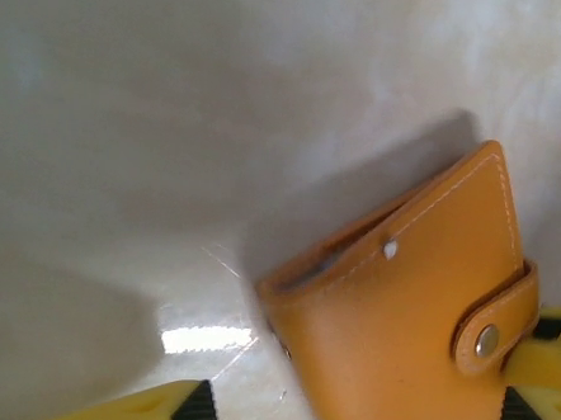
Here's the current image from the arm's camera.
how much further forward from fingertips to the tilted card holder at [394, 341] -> 1.1 inches
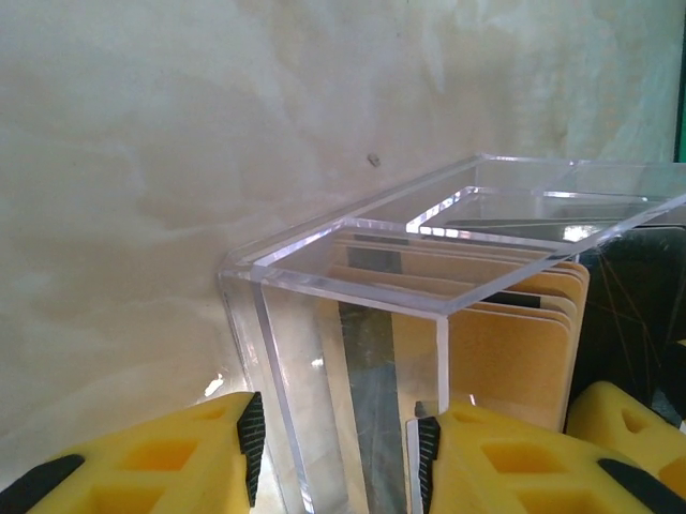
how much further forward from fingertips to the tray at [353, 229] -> 1.1 inches
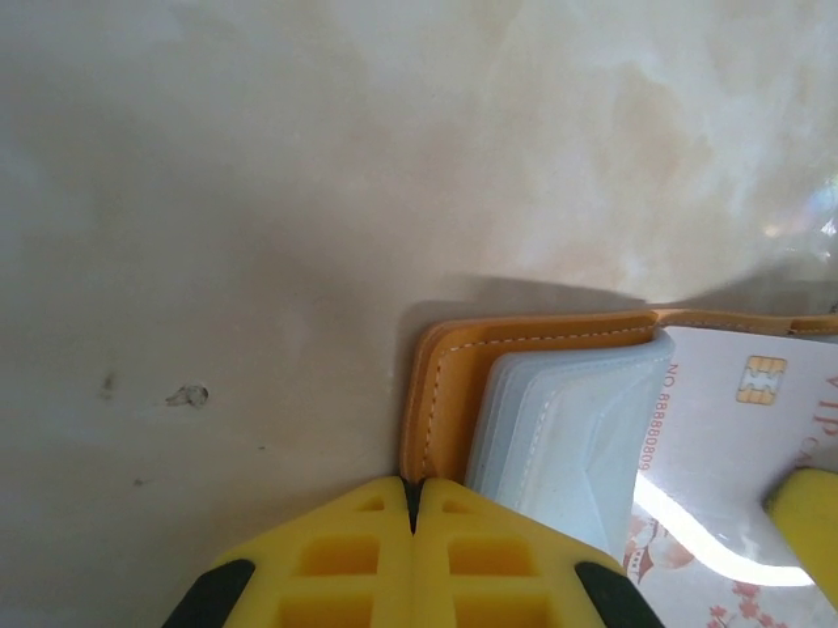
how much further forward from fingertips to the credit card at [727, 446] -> 1.0 inches
